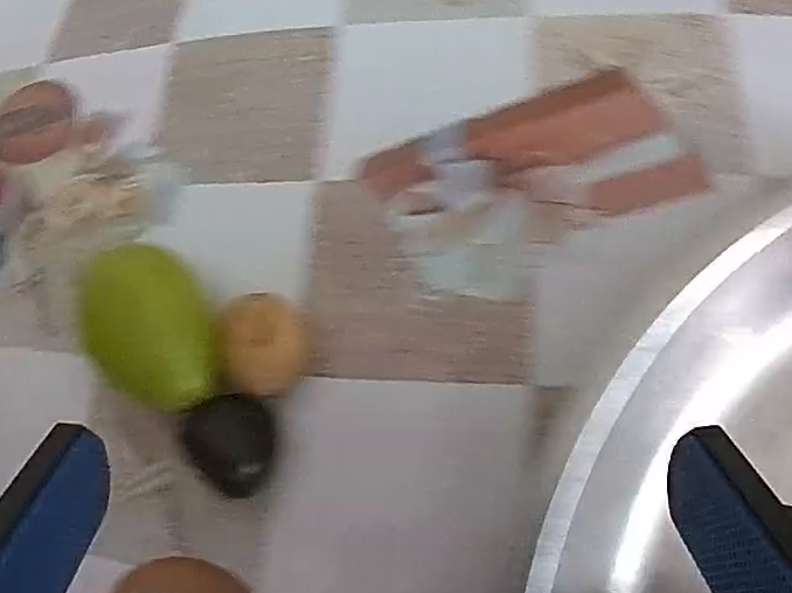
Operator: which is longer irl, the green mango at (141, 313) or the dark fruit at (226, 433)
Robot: the green mango
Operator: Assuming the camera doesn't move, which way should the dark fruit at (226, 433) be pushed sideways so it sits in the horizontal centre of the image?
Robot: right
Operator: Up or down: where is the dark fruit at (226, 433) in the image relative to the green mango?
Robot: down
